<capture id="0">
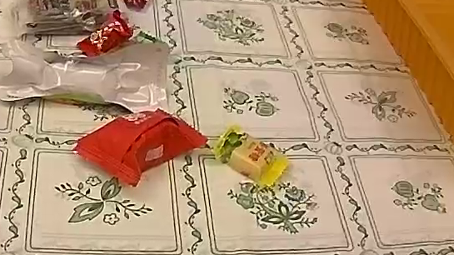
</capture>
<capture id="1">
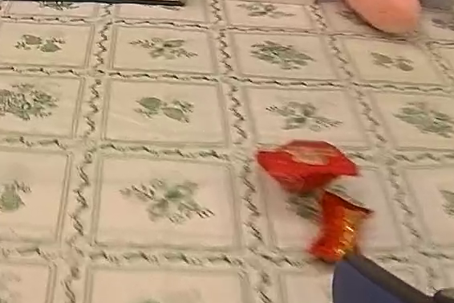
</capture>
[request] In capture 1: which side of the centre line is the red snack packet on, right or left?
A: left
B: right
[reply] B
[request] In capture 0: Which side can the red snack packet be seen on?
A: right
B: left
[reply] B
